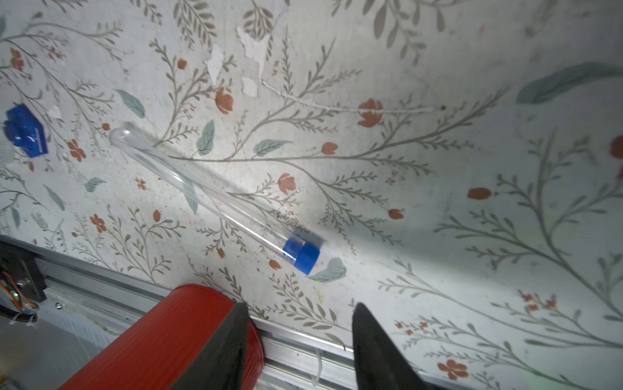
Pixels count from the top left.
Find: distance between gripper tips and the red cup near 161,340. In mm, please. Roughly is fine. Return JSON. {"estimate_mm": 109}
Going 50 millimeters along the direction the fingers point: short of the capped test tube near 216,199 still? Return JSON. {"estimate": true}
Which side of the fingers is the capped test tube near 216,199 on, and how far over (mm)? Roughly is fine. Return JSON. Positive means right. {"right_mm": -54}
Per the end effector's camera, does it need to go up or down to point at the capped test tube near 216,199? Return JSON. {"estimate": "up"}
